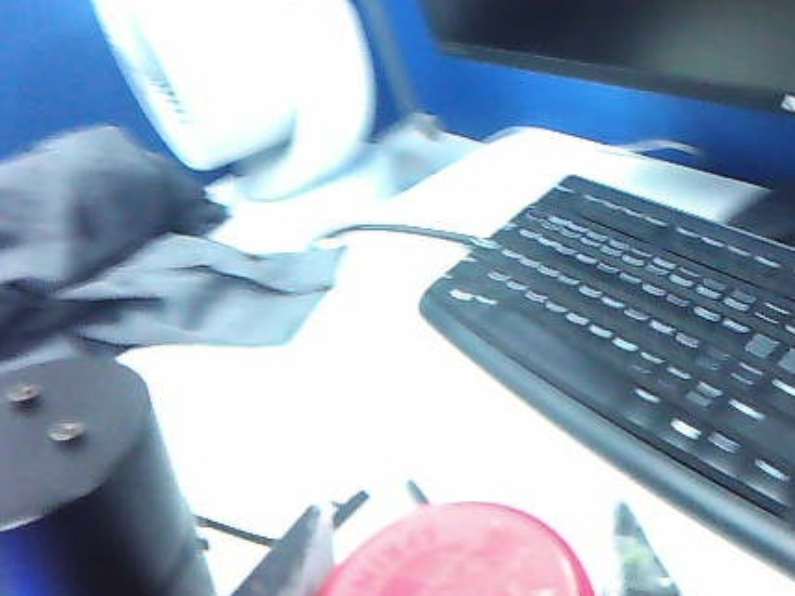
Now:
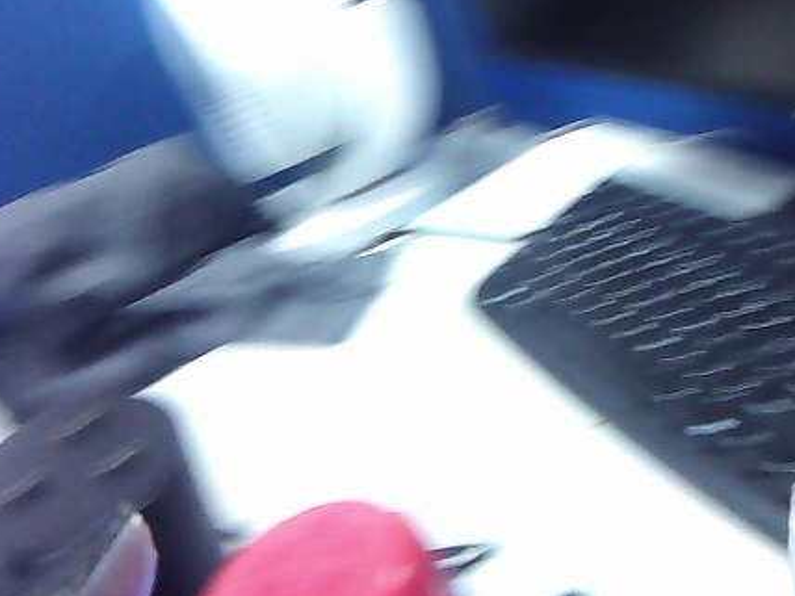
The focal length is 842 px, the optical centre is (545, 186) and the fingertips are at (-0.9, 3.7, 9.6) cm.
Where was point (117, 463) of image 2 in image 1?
[80, 430]
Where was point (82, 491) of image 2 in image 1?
[35, 460]
